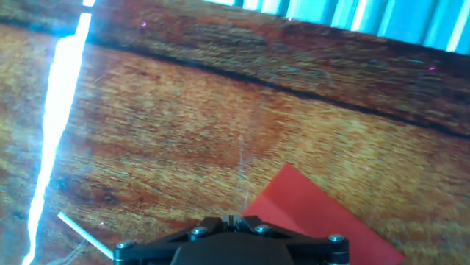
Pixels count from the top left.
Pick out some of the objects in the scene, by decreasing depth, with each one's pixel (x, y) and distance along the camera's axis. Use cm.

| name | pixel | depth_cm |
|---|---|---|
| white stick | [65, 218] | 36.6 |
| red paper | [291, 202] | 32.1 |

